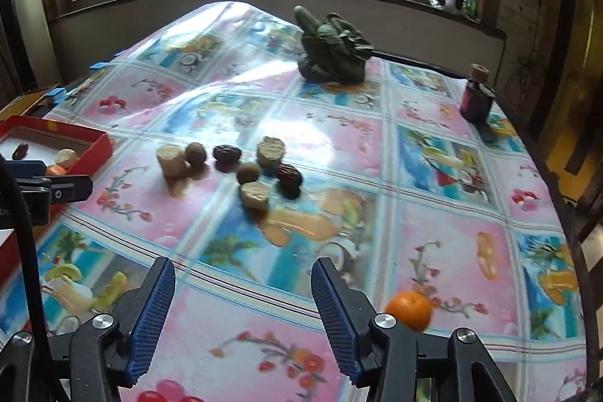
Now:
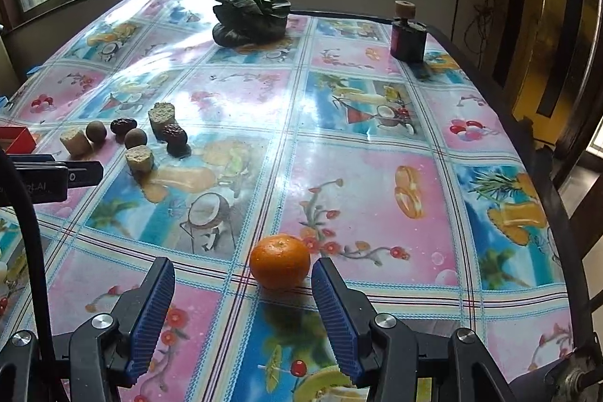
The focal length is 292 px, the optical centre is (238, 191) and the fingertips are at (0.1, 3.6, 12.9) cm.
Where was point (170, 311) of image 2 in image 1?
[305, 356]
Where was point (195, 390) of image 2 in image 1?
out of view
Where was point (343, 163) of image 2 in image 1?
[439, 225]
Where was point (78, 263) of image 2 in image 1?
[195, 303]
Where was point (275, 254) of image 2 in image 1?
[409, 310]
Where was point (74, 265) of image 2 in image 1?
[190, 305]
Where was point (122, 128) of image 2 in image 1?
[228, 156]
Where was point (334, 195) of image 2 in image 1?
[434, 255]
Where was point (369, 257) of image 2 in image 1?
[461, 311]
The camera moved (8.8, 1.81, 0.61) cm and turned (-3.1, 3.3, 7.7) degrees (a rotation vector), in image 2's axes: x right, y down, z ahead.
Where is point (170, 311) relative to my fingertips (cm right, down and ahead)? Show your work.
Match in image 1: (305, 356)
Lens distortion: too large to triangulate
Depth by eye ≈ 16.1 cm
Right of the camera ≈ -4.1 cm
Down from the camera ≈ 7.2 cm
From the fingertips = (right, down, depth) − fingertips = (-4.1, 7.2, 16.1) − (0.1, 3.6, 12.9) = (-4.2, 3.6, 3.2) cm
Would the fingertips close on that exact spot? no
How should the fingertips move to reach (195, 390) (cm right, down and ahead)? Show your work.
Match in image 1: out of view, so can't triangulate
Depth by eye ≈ 12.7 cm
Right of the camera ≈ -2.3 cm
Down from the camera ≈ 10.5 cm
From the fingertips = (right, down, depth) − fingertips = (-2.3, 10.5, 12.7) − (0.1, 3.6, 12.9) = (-2.4, 6.9, -0.2) cm
Would the fingertips close on that exact spot? no
